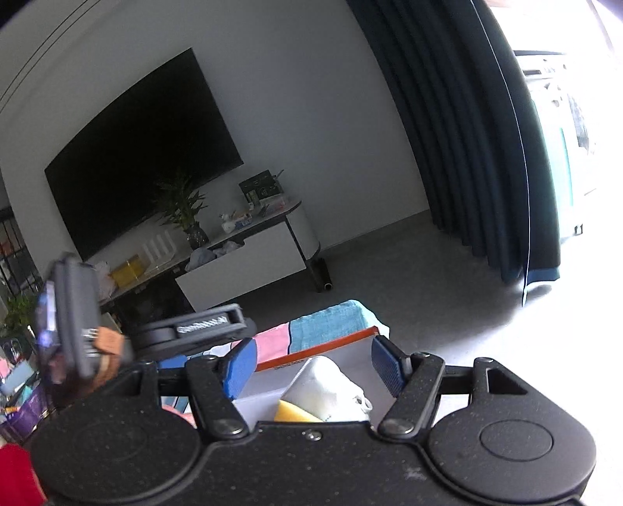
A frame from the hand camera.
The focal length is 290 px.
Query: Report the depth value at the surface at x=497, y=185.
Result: Roughly 2.4 feet.
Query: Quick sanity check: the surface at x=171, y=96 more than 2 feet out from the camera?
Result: Yes.
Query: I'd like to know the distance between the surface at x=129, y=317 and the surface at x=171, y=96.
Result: Roughly 4.3 feet.
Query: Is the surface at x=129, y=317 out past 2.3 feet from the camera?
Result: Yes.
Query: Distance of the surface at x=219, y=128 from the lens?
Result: Roughly 4.4 feet.
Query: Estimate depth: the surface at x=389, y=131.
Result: Roughly 4.6 feet.
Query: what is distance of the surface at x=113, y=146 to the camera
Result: Roughly 4.3 feet.
